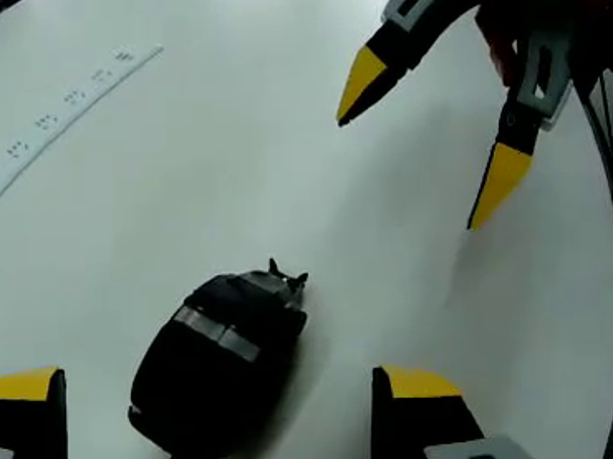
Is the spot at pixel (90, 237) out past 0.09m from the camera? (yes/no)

yes

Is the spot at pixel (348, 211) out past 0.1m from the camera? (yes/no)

yes

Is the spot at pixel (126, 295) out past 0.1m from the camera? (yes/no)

yes

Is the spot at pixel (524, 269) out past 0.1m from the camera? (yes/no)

yes

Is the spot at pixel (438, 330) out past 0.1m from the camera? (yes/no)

yes

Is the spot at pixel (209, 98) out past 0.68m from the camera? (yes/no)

no

